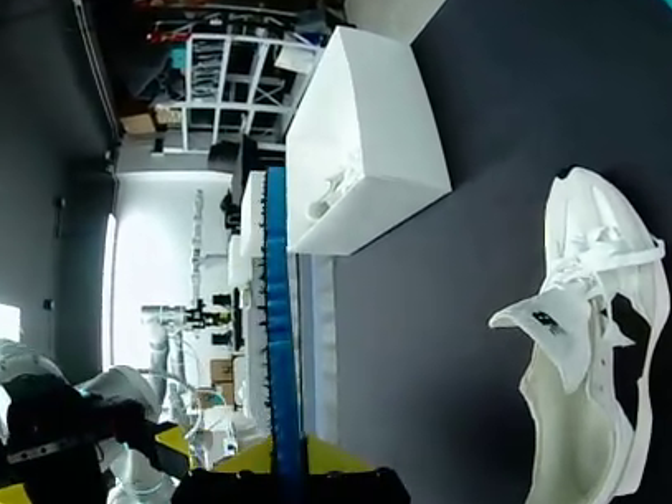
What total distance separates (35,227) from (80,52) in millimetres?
2220

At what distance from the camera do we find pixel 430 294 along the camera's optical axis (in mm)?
511

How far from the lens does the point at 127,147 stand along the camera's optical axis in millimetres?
4403

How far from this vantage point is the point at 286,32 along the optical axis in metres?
2.806

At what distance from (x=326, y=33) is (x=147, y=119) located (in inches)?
106.06

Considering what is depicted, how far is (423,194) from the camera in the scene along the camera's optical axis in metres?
0.481

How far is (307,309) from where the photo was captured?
1.129 m

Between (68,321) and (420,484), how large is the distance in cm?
483.2

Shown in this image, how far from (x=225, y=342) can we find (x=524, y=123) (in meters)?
4.134

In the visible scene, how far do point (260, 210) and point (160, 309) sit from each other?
659 millimetres

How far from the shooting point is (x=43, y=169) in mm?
3199

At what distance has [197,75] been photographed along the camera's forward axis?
3.120 m

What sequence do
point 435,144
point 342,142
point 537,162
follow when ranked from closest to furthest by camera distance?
1. point 537,162
2. point 435,144
3. point 342,142

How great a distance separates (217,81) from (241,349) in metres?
2.962

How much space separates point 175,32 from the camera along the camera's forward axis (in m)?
2.467

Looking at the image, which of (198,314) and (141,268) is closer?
(198,314)

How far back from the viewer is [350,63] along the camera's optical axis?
470 millimetres

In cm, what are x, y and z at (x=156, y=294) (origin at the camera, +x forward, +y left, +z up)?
(414.1, 237.9, -51.5)

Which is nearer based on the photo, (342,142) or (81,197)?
(342,142)

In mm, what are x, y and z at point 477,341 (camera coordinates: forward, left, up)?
(404, -183, -106)

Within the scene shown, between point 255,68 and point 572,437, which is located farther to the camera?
point 255,68

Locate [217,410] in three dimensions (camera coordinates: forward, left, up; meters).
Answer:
(3.795, 1.460, -1.950)

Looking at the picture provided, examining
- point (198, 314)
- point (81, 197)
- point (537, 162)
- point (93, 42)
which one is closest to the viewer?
point (537, 162)
